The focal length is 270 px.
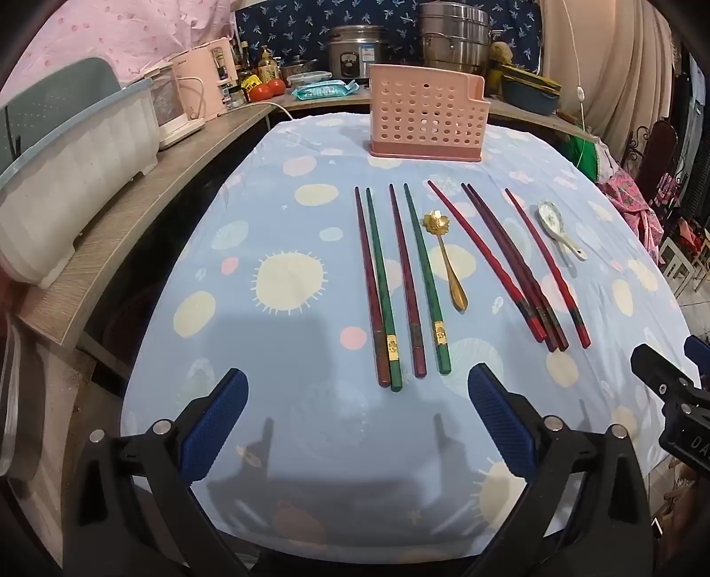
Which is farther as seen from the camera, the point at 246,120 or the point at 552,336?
the point at 246,120

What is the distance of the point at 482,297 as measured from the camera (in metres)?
0.211

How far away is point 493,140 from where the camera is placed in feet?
1.484

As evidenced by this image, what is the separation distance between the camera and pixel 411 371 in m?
0.176

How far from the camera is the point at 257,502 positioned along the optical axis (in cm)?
12.0

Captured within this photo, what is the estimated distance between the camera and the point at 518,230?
26.4 centimetres

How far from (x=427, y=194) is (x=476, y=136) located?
0.550 feet

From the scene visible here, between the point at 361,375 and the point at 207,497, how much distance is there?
0.140 m

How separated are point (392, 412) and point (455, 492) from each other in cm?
6.8

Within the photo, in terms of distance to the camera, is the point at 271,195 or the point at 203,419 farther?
the point at 271,195

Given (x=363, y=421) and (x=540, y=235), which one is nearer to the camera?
(x=363, y=421)

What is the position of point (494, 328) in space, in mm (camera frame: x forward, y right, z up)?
(191, 108, -32)

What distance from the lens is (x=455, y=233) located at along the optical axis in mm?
263

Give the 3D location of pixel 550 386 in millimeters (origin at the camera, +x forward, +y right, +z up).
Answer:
(154, 145, -73)

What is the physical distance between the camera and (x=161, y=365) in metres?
0.182

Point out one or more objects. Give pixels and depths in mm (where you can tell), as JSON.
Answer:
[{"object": "wooden counter", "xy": [133, 222], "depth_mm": 247}, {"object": "pink perforated utensil holder", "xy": [426, 111], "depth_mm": 325}, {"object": "blue dotted tablecloth", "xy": [288, 337], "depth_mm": 197}, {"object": "white ceramic spoon", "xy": [558, 231], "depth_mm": 262}, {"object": "white bin", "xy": [67, 177]}, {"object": "gold flower-shaped spoon", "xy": [448, 261], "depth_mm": 238}]

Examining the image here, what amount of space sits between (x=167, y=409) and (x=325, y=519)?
14.0cm

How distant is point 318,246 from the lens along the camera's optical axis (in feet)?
0.844
